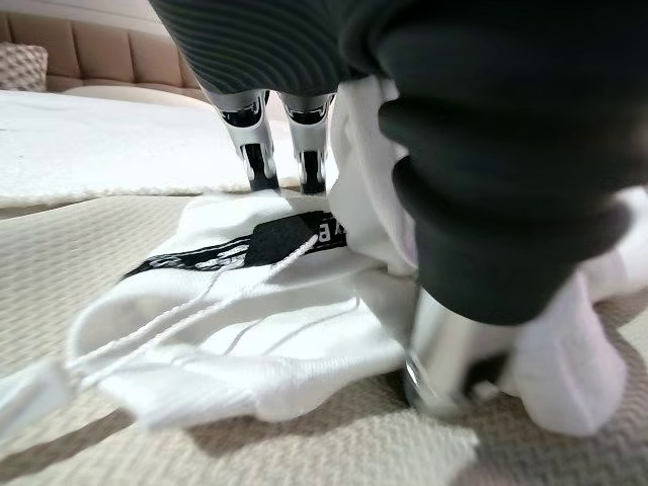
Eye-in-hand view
| depth reading for the surface at (63, 354) (inches) | 3 |
| the surface at (10, 406) to the surface at (370, 409) dist (inches) | 3 |
| farther object (the surface at (608, 264) | the surface at (10, 406)) | surface at (608, 264) |
